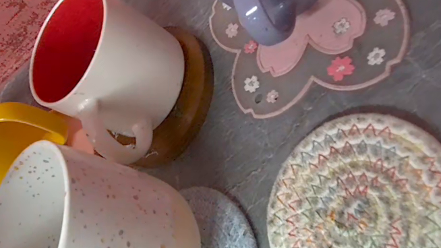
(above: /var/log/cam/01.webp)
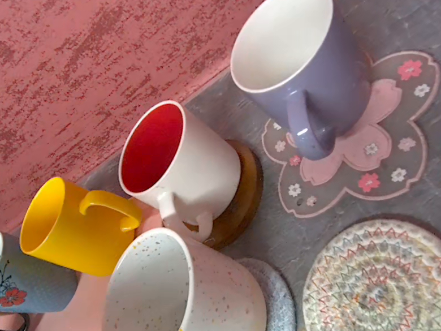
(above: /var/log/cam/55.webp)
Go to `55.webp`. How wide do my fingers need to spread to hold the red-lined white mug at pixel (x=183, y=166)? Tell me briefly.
My estimate is 0.077m.
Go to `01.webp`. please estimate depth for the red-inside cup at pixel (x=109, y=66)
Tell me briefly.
Looks like 0.286m.
